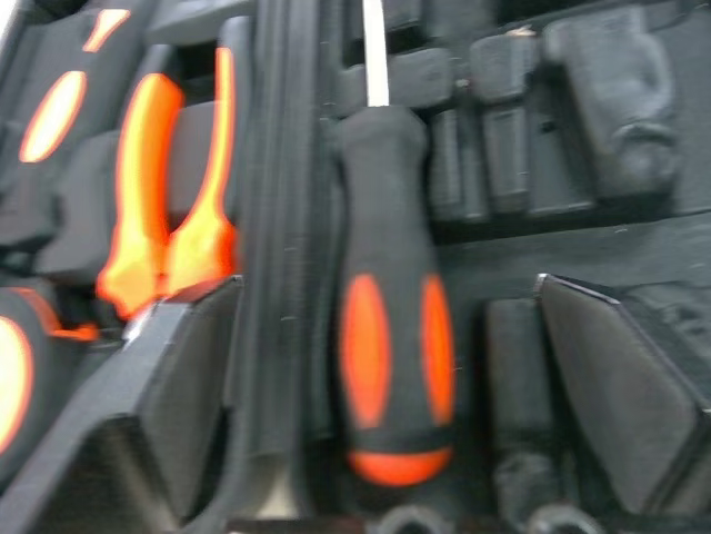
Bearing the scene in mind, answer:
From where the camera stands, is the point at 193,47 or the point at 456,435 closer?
the point at 456,435

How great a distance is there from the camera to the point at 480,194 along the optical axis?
0.361 ft

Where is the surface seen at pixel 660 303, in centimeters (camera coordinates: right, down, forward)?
(6.8, 0.8, 9.9)

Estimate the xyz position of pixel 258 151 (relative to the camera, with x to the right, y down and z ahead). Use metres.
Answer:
(-0.028, -0.033, 0.124)

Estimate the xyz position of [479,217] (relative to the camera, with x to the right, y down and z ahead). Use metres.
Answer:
(0.031, -0.013, 0.110)

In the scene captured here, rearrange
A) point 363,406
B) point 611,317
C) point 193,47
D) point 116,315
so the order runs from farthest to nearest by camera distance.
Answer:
point 193,47 → point 116,315 → point 363,406 → point 611,317

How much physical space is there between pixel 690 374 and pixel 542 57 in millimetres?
86

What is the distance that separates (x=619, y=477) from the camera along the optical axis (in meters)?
0.071

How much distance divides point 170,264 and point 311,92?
63mm

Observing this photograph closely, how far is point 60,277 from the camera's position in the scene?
143 millimetres

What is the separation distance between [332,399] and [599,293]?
6.1cm

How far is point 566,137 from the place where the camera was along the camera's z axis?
0.351 ft

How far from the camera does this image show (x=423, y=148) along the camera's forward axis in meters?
0.114

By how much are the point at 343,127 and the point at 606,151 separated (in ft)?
0.214

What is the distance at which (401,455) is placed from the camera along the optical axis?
3.64 inches

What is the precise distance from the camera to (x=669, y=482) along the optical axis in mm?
62

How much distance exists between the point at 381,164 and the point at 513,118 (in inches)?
1.37

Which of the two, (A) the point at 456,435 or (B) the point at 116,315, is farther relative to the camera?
(B) the point at 116,315

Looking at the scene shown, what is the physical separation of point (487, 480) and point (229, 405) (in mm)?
61

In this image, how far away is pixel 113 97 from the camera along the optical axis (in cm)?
15.8

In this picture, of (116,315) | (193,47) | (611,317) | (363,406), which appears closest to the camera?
(611,317)

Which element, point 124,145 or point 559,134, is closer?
point 559,134

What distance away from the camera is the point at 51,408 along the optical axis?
4.80 inches
